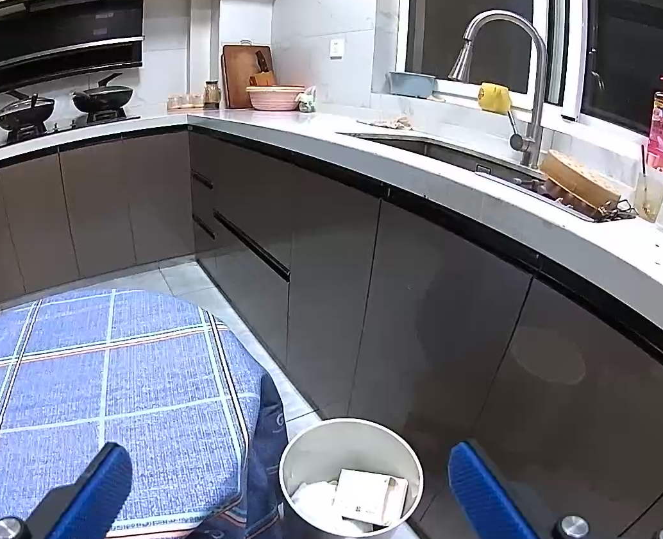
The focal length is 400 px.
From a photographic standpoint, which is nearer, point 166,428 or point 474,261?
point 166,428

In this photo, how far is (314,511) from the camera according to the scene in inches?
20.61

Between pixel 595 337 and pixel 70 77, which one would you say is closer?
pixel 595 337

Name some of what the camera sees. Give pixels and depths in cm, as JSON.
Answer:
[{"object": "sink tap", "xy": [538, 81], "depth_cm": 86.1}, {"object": "cardboard packet", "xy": [365, 499], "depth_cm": 51.0}, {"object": "blue checked cloth", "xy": [86, 393], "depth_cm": 42.0}, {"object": "grey cabinet run", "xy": [420, 303], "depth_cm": 70.1}]

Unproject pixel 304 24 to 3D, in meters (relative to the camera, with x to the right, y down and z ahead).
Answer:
(-0.101, -1.259, 1.740)

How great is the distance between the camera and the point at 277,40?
6.506ft

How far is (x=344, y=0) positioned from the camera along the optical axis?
1.471 m

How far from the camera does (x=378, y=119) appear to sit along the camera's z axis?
1492 millimetres

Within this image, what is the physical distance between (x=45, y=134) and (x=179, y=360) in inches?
64.67

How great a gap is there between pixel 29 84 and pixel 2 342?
1855mm

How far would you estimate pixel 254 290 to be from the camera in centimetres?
138.8

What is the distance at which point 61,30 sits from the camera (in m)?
1.459

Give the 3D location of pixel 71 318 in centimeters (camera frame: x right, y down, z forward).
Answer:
(-43.9, 6.9, 56.4)

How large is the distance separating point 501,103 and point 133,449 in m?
1.263

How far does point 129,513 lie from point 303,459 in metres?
0.308

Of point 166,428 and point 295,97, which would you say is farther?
point 295,97

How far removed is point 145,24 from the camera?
1794 mm

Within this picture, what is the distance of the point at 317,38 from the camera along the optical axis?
66.48 inches
